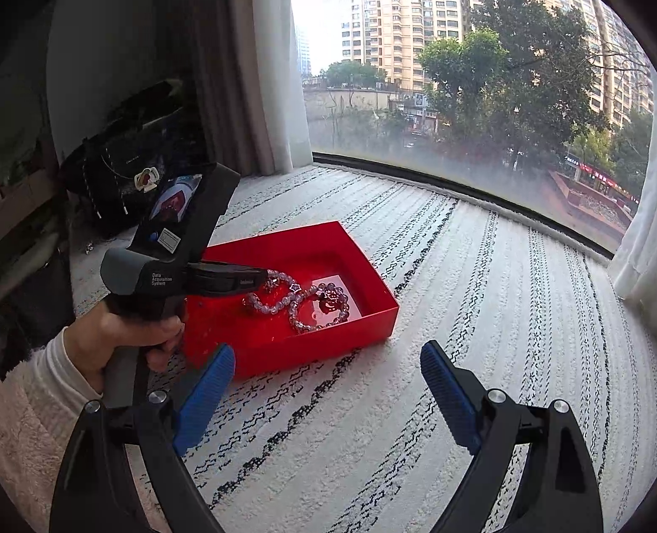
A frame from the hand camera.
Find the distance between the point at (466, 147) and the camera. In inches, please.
Around 20.2 inches.

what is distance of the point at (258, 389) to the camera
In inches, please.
Roughly 8.7 inches.

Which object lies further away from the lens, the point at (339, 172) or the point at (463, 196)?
The point at (339, 172) is the more distant one.

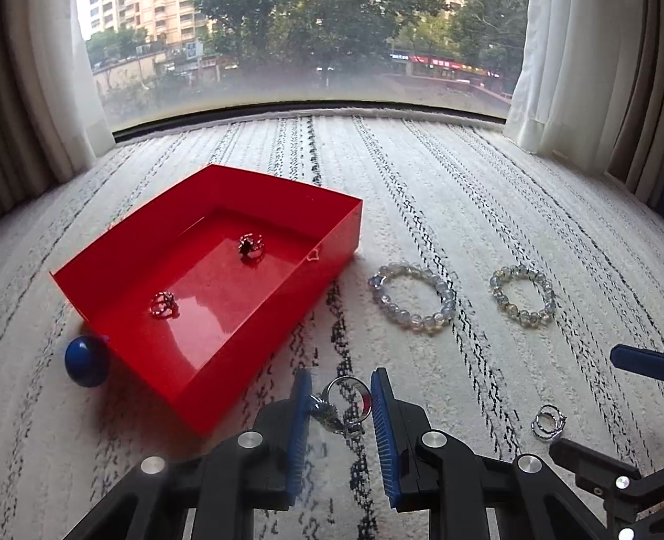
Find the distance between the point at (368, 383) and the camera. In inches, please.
Around 7.6 inches.

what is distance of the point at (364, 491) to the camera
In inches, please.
Roughly 5.6 inches.

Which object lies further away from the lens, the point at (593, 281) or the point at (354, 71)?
The point at (354, 71) is the more distant one.

